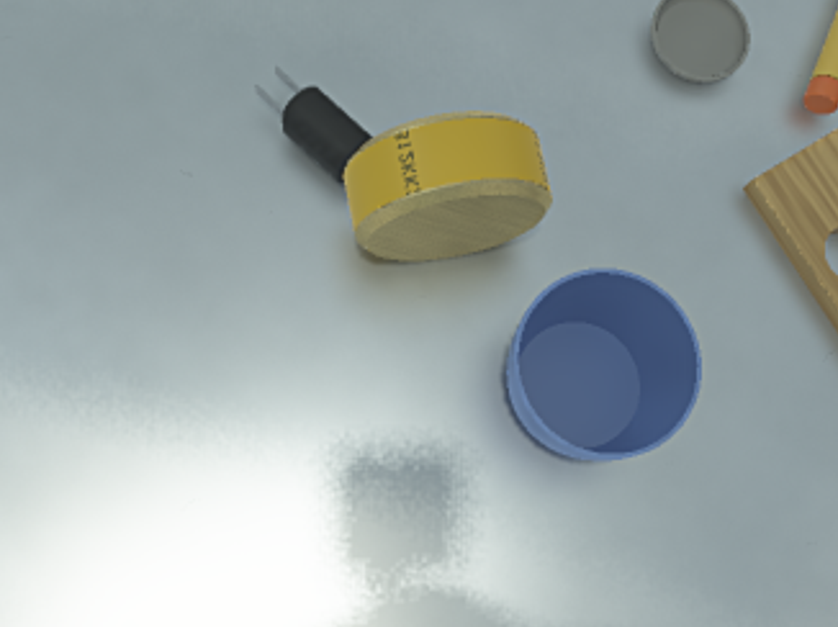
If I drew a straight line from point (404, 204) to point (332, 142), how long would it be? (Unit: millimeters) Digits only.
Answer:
72
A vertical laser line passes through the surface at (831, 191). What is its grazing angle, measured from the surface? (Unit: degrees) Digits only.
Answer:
90
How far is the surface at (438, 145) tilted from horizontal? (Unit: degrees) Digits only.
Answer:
11
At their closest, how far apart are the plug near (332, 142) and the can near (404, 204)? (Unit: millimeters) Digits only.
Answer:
8
